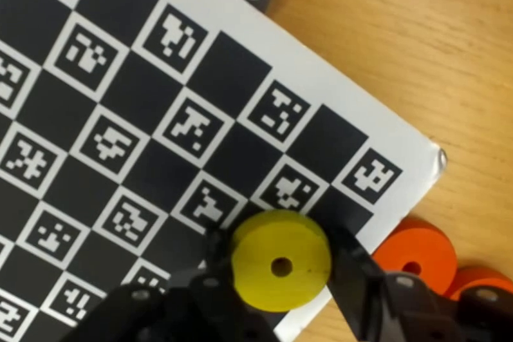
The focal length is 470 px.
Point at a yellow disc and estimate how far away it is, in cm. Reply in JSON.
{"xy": [271, 250], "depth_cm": 16.1}
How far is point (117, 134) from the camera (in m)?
0.15
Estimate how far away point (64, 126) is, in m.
0.15
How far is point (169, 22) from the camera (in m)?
0.14
